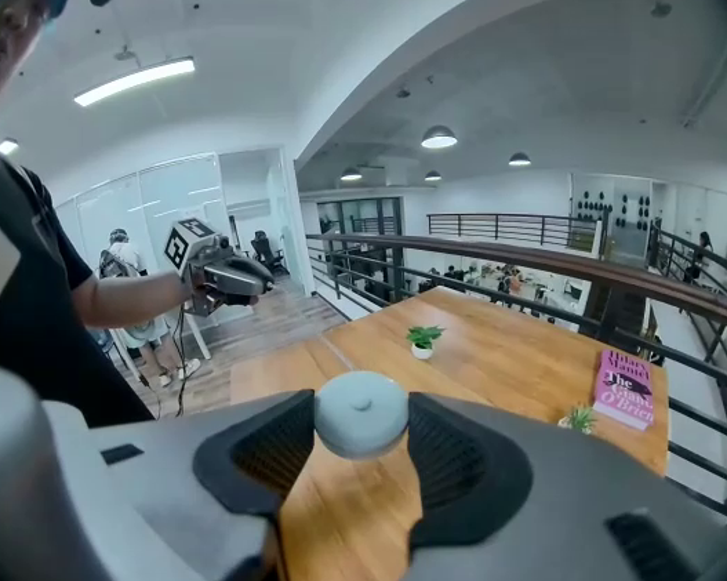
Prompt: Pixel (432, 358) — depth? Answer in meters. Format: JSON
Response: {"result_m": 0.57}

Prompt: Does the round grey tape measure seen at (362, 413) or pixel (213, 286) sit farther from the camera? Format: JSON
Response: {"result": "pixel (213, 286)"}

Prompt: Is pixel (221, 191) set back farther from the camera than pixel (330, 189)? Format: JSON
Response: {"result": false}

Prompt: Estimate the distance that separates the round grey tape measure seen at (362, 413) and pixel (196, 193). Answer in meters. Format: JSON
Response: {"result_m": 3.31}

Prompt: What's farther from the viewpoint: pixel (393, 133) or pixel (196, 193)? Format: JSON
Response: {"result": "pixel (393, 133)"}

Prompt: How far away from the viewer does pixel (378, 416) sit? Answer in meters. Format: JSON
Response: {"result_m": 0.09}

